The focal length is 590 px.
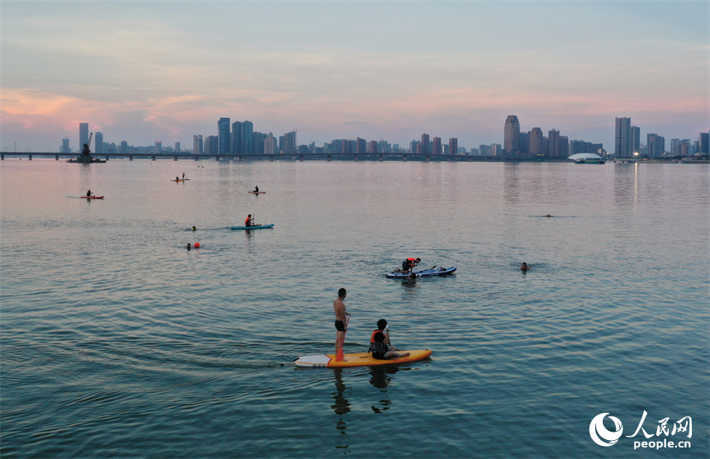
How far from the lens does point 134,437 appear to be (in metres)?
17.8

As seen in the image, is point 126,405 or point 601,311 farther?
point 601,311

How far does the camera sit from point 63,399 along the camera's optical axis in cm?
2033

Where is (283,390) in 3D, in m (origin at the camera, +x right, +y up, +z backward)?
(-2.58, -5.84, -21.31)

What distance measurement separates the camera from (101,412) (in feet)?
63.7

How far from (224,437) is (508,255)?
36432 millimetres

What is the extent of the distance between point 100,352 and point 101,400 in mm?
5242

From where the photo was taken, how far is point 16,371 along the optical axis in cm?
2280

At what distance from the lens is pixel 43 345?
84.9 ft

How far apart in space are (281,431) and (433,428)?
4799 millimetres

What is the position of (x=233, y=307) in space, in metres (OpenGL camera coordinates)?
(-6.72, -4.30, -32.50)

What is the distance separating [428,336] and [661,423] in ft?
35.6

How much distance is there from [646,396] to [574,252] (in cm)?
3244

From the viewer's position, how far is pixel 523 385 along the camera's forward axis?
21.8m

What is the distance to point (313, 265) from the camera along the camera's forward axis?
149ft

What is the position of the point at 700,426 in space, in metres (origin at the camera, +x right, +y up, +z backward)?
(11.17, -6.37, -19.05)

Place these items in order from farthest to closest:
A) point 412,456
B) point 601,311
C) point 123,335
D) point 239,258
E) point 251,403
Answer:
point 239,258 > point 601,311 > point 123,335 > point 251,403 > point 412,456

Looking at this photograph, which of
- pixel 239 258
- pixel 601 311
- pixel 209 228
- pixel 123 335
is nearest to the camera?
pixel 123 335

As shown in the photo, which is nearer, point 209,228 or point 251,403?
point 251,403

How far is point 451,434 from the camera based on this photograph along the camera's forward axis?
60.3 feet

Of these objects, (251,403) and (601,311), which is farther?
(601,311)

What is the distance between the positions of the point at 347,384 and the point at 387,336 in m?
2.92

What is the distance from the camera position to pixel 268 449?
1739 centimetres
